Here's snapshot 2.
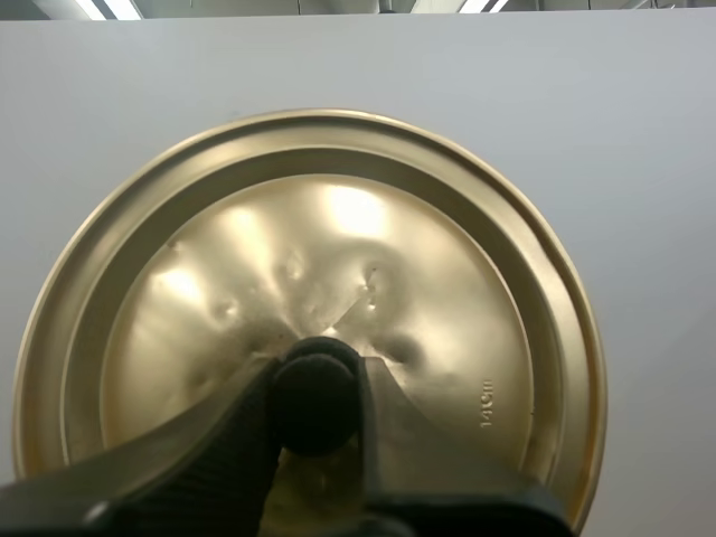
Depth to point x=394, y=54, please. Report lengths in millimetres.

roughly 402 mm

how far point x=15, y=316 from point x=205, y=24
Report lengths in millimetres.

roughly 308 mm

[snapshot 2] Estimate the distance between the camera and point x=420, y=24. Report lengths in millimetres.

roughly 403 mm

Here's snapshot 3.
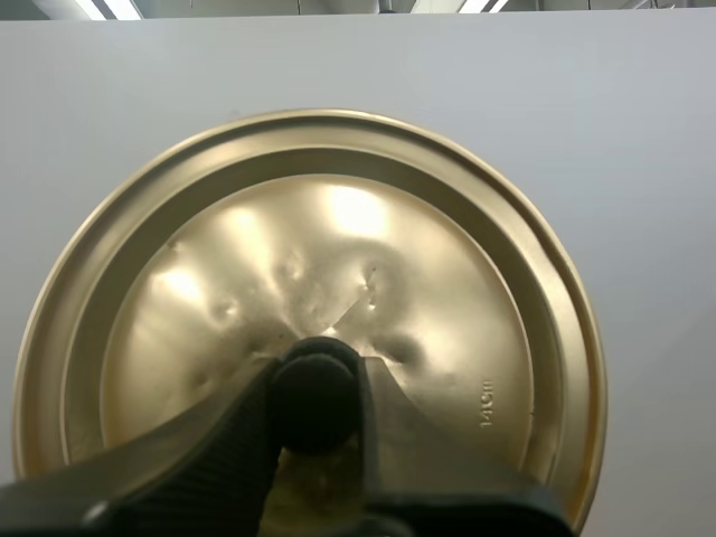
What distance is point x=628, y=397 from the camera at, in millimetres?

roughly 486 mm

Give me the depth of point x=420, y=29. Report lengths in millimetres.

roughly 404 mm

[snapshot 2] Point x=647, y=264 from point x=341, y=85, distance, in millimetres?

roughly 375 mm

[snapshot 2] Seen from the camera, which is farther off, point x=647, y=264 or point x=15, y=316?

point x=647, y=264

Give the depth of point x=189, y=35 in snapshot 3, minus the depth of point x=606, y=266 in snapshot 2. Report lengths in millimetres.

-83 mm

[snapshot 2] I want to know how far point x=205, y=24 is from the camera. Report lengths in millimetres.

roughly 382 mm

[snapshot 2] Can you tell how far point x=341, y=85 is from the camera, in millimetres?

roughly 398 mm

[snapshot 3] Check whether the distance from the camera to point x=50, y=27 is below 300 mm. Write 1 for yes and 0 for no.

0

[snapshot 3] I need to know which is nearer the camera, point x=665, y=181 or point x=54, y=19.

point x=54, y=19

